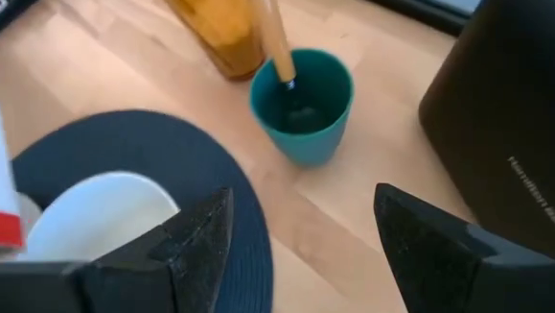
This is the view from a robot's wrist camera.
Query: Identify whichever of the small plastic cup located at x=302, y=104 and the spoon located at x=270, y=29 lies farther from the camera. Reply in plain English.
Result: It's the small plastic cup.
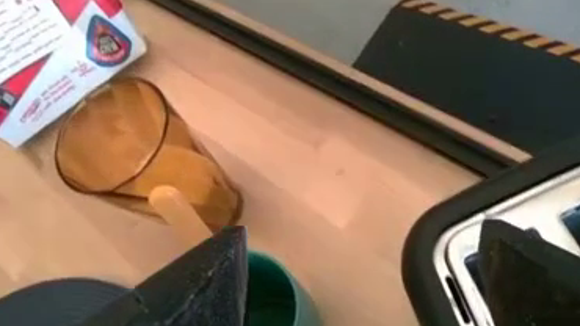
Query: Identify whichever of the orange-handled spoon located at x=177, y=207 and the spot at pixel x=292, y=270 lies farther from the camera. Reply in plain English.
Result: It's the spot at pixel x=292, y=270.
